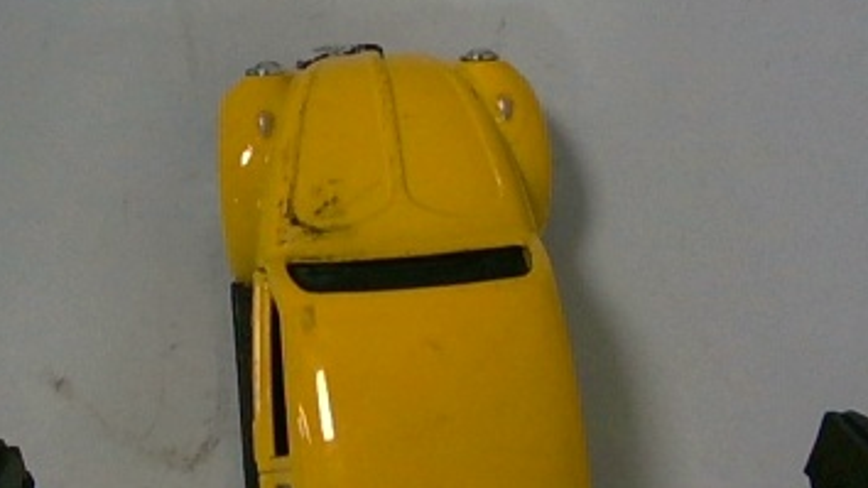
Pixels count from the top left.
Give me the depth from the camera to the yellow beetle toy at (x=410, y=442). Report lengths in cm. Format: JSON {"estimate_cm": 11.1}
